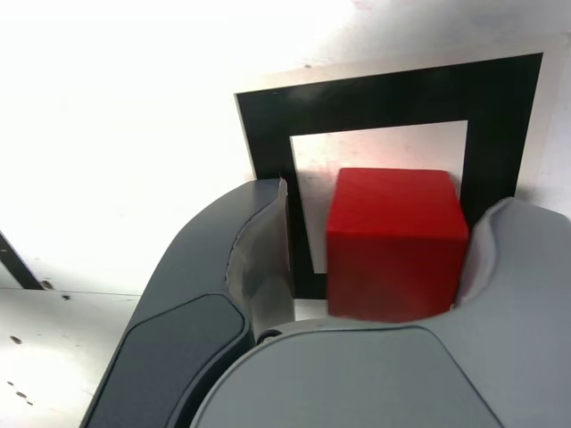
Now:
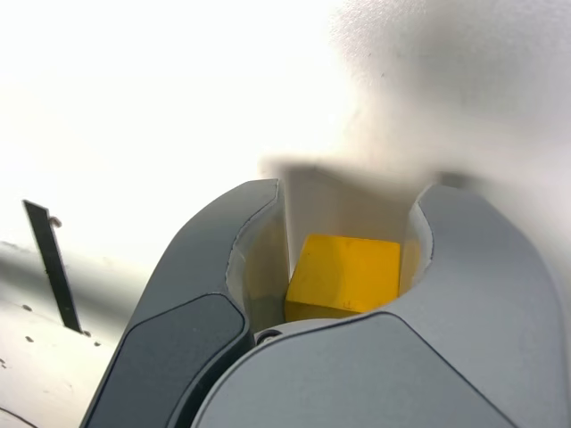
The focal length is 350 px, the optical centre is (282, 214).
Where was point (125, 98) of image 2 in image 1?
out of view
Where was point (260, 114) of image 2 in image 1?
out of view
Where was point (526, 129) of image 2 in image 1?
out of view
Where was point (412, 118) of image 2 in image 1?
out of view
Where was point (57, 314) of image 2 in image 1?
[5, 271]
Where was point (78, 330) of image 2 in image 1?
[38, 284]
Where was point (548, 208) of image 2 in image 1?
out of view
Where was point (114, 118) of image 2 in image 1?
out of view
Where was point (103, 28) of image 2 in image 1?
out of view
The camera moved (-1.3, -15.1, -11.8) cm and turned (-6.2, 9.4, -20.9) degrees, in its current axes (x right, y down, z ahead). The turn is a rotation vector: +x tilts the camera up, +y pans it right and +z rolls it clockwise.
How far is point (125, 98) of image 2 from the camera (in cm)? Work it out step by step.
Match in image 1: out of view, so can't triangulate
Depth ≈ 16.4 cm
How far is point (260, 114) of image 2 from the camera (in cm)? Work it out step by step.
Match in image 1: out of view, so can't triangulate
Depth ≈ 14.8 cm
